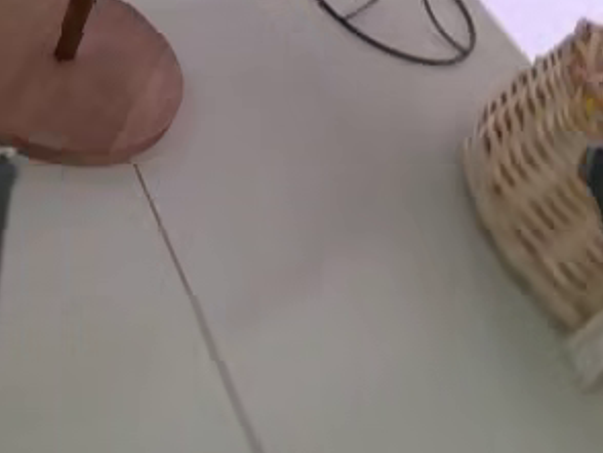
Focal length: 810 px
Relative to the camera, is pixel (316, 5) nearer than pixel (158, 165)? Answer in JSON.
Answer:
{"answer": false}
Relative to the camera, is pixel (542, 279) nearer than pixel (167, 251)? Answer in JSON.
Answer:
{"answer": false}
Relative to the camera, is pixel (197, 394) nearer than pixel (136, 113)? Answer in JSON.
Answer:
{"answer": true}
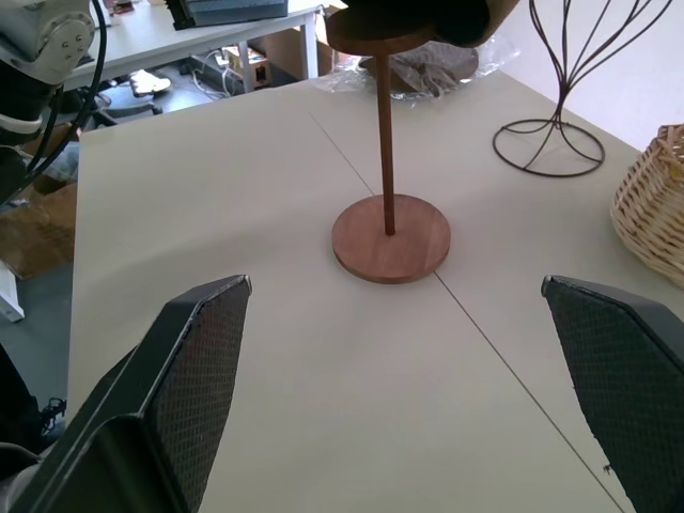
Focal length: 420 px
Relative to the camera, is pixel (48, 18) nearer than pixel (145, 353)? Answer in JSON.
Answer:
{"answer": false}
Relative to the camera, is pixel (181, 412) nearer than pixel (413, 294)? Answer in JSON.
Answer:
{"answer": true}
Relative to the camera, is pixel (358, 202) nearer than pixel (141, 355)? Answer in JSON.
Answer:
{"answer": false}
